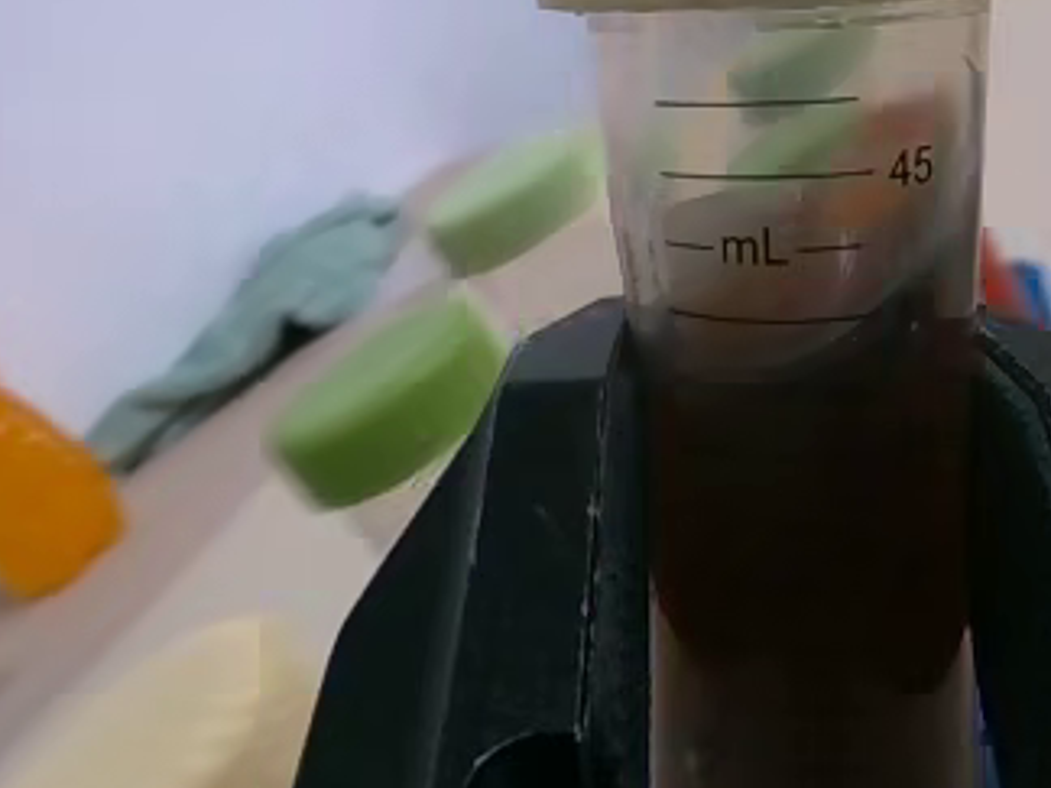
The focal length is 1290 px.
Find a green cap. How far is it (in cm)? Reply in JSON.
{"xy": [410, 387], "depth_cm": 16.9}
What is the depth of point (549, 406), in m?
0.08
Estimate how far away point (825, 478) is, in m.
0.08
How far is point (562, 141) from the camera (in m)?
0.25
